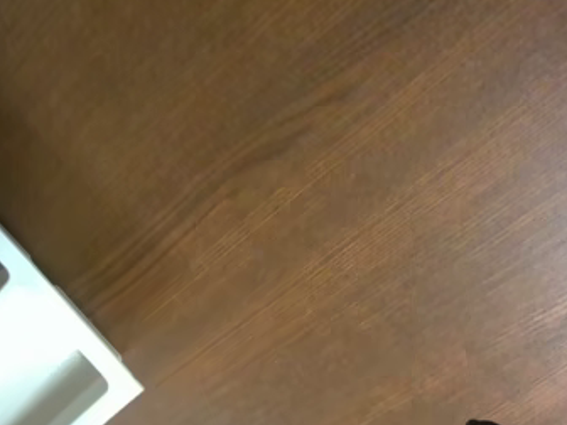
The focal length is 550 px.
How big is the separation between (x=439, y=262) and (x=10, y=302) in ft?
0.97

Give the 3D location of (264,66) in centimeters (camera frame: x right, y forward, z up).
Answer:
(-1.4, 35.8, 9.3)

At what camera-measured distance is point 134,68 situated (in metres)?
0.37

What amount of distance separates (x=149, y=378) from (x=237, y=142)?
18.9cm

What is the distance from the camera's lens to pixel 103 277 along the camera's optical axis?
39.1cm

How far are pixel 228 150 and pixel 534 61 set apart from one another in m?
0.18

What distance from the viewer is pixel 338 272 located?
0.38 meters

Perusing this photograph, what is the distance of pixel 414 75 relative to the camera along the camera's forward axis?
13.82 inches

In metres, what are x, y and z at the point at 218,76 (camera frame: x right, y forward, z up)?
(-0.043, 0.361, 0.088)

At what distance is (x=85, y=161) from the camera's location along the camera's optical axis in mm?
379

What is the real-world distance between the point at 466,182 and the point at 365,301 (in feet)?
0.32

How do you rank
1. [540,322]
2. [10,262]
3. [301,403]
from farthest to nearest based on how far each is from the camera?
1. [301,403]
2. [540,322]
3. [10,262]

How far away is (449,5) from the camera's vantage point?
1.127 ft

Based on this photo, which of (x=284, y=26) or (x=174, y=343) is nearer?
(x=284, y=26)

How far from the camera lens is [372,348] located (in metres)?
0.38

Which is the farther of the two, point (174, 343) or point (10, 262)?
point (174, 343)

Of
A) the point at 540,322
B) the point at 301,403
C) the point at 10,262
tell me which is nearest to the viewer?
the point at 10,262

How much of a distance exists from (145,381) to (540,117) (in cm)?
31.6

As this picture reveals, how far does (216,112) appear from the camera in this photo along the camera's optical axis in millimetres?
365

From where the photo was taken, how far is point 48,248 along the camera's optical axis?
1.286 feet

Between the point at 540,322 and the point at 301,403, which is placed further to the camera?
the point at 301,403

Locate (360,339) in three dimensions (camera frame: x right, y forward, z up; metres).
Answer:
(0.051, 0.381, -0.087)

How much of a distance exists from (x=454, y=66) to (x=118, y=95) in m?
0.21
